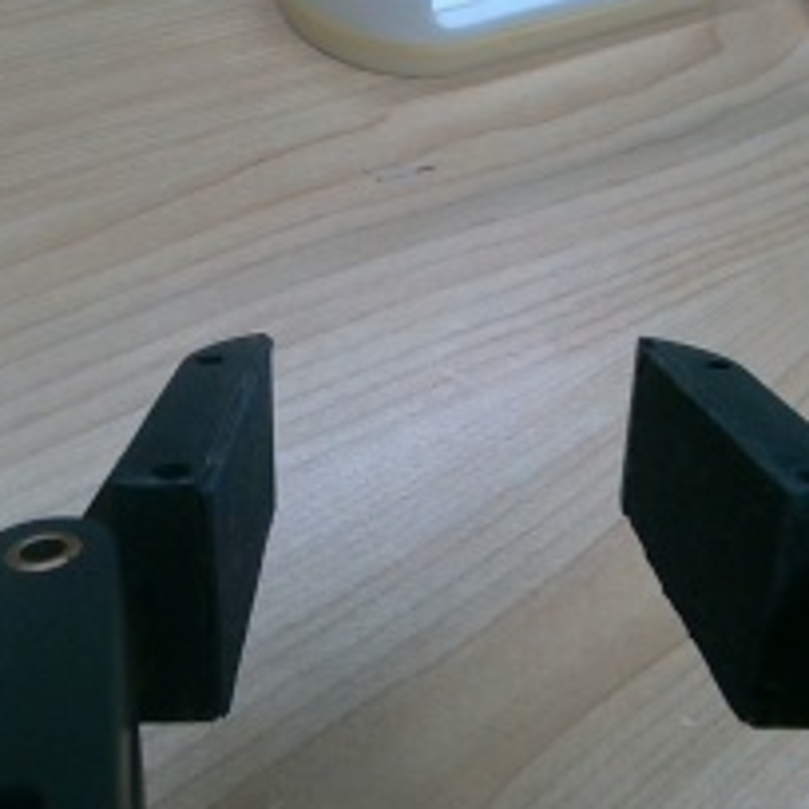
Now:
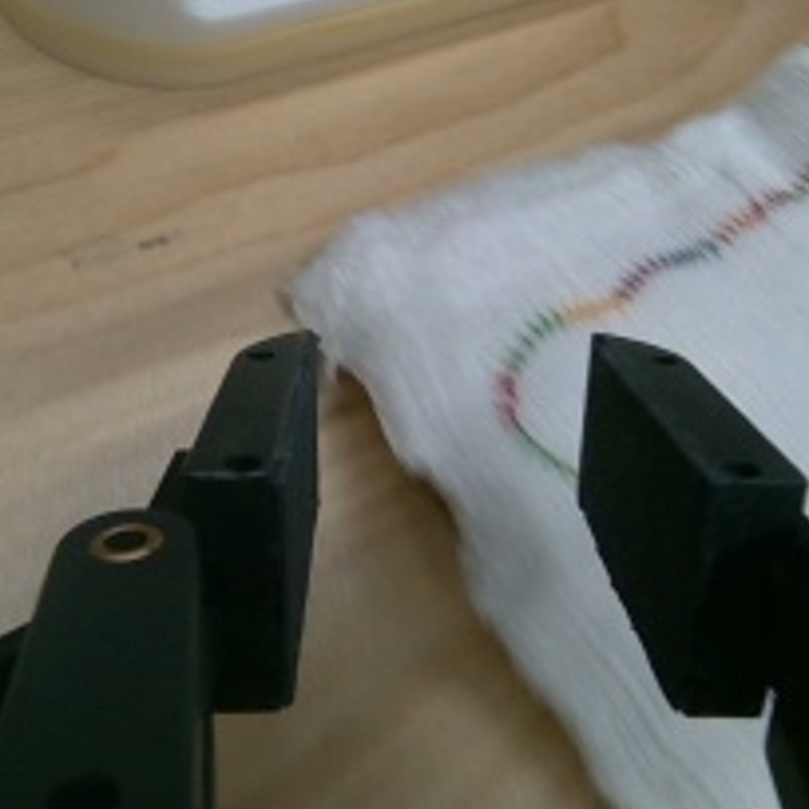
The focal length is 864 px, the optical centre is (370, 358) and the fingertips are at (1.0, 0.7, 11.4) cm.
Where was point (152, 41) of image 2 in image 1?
[409, 42]
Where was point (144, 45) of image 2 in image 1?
[403, 45]
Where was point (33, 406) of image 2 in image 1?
[374, 257]
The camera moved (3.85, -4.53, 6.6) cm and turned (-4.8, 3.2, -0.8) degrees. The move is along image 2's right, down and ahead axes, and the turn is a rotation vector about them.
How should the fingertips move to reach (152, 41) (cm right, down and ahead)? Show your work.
In image 1: (409, 42)
Lens distortion: small
Corrected for the turn = (409, 42) rotated by (4.8, -3.2, 0.8) degrees = (366, -42)
Disparity in x = 366 - 152 = 214 px
Pixels from centre = 366 - 370 = -4 px
Depth = (focal length * move right - pixels from centre * move ahead) / disparity = (864 * 3.85 - (-4) * 6.6) / 214 = (3326.4 - (-26.4)) / 214 = 3352.8 / 214 = 15.7 cm
Right of the camera = (x - centre x) * depth / focal length = (152 - 370) * 15.7 / 864 = -4.0 cm
Down from the camera = (y - centre y) * depth / focal length = (41 - 358) * 15.7 / 864 = -5.8 cm
From the fingertips = (right, down, depth) - fingertips = (-4.0, -5.8, 15.7) - (1.0, 0.7, 11.4) = (-5.0, -6.5, 4.3) cm
Between the fingers? no
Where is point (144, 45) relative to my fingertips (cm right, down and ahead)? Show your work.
In image 1: (403, 45)
Lens distortion: small
Corrected for the turn = (403, 45) rotated by (4.8, -3.2, 0.8) degrees = (360, -39)
Disparity in x = 360 - 144 = 216 px
Pixels from centre = 360 - 370 = -10 px
Depth = (focal length * move right - pixels from centre * move ahead) / disparity = (864 * 3.85 - (-10) * 6.6) / 216 = (3326.4 - (-66)) / 216 = 3392.4 / 216 = 15.7 cm
Right of the camera = (x - centre x) * depth / focal length = (144 - 370) * 15.7 / 864 = -4.1 cm
Down from the camera = (y - centre y) * depth / focal length = (45 - 358) * 15.7 / 864 = -5.7 cm
From the fingertips = (right, down, depth) - fingertips = (-4.1, -5.7, 15.7) - (1.0, 0.7, 11.4) = (-5.1, -6.4, 4.3) cm
Between the fingers? no
